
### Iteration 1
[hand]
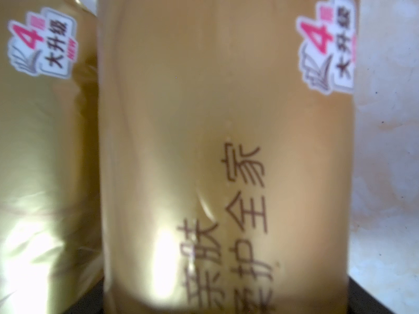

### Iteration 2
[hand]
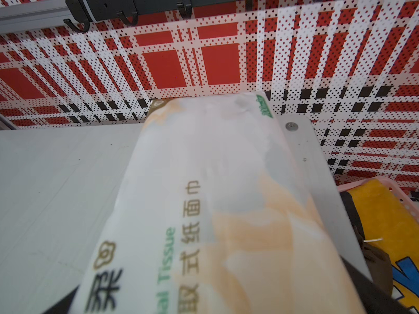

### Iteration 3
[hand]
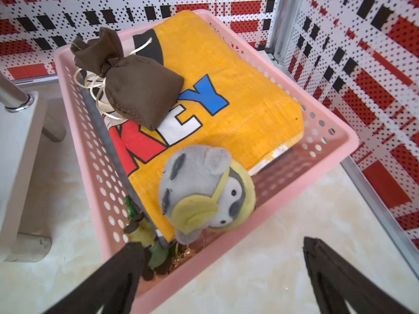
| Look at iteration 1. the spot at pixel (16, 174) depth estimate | 3.0 in |
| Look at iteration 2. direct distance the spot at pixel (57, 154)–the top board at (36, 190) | 1.9 in |
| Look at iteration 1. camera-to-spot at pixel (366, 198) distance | 5.3 in |
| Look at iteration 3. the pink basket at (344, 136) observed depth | 7.3 in |
